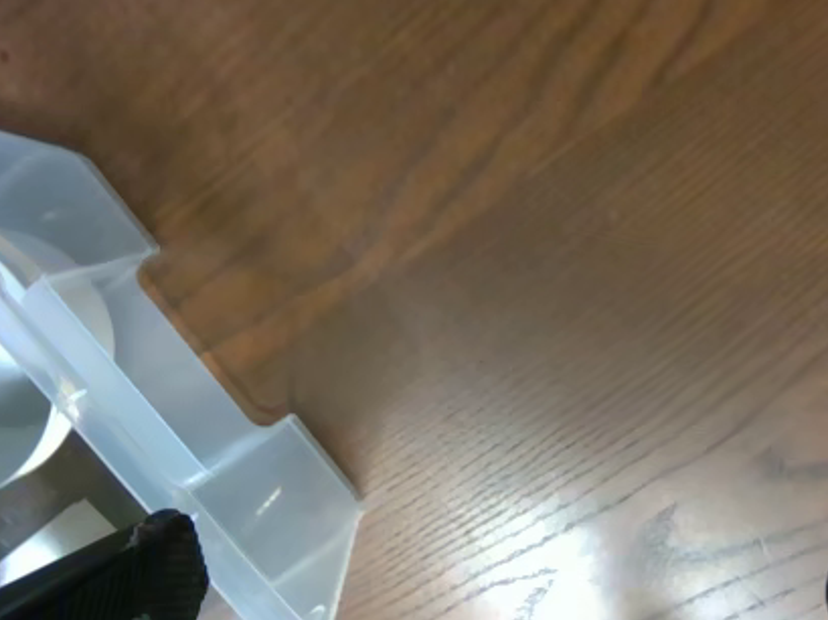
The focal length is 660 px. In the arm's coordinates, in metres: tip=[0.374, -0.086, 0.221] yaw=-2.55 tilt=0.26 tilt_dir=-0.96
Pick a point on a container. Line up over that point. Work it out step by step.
Container: at (15, 181)
Where the gripper would land: (511, 327)
Offset right in the picture ~ -0.209 m
Offset up in the picture ~ 0.068 m
Picture right, in the arm's axes = (cos(yaw), sin(yaw)) = (cos(-2.55), sin(-2.55)) = (-0.830, -0.558)
Picture up, in the arm's axes = (-sin(yaw), cos(yaw)) = (0.558, -0.830)
Move = offset right * picture right + offset up * picture up = -0.209 * (-0.830, -0.558) + 0.068 * (0.558, -0.830) = (0.211, 0.060) m
Goal = tip + move = (0.374, -0.086) + (0.211, 0.060) = (0.585, -0.026) m
Distance to move = sqrt(0.211**2 + 0.060**2) = 0.219 m
Already lined up (within 0.02 m)? 0.219 >= 0.02, so no
